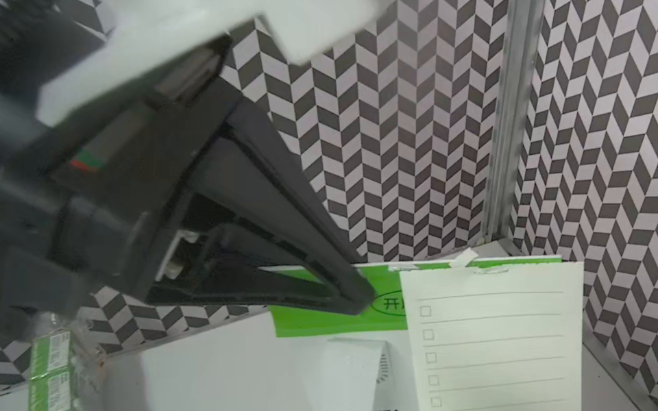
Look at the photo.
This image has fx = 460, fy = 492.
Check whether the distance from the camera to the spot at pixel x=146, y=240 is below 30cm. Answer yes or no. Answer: Yes.
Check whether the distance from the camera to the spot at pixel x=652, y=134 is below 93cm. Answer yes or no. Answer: Yes.
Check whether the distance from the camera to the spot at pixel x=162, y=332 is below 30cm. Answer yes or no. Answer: No.
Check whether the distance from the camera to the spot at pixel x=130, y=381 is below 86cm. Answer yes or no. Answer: Yes.
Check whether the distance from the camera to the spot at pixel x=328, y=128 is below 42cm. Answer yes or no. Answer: No.
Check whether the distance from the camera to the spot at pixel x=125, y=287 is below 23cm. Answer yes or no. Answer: Yes.
